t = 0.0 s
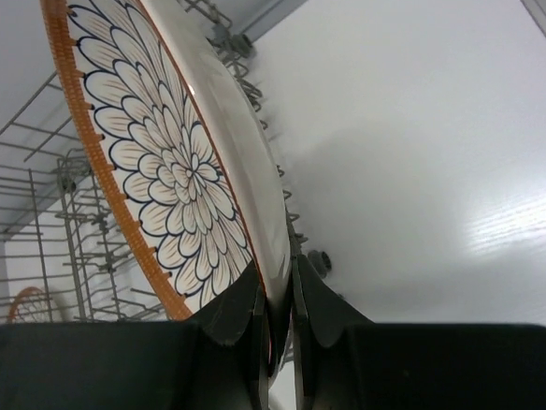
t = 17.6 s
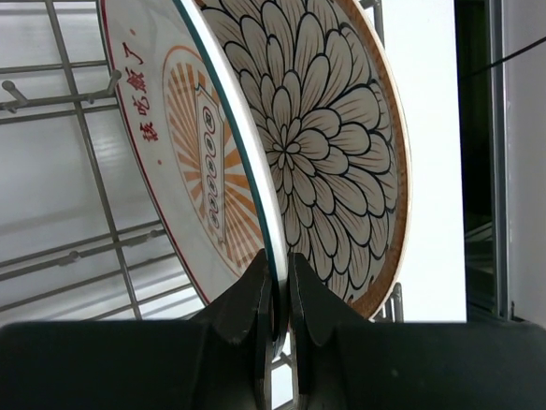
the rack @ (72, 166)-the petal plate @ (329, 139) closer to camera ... the petal plate
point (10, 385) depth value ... 3.1 cm
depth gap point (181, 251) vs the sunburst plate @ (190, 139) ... 6.3 cm
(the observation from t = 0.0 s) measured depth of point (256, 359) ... 8.5 cm
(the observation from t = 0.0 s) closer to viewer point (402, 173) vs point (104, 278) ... point (402, 173)
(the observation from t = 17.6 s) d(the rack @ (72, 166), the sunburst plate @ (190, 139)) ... 12.1 cm
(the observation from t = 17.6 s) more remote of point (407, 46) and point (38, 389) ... point (407, 46)
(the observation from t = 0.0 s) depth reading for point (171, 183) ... 21.6 cm
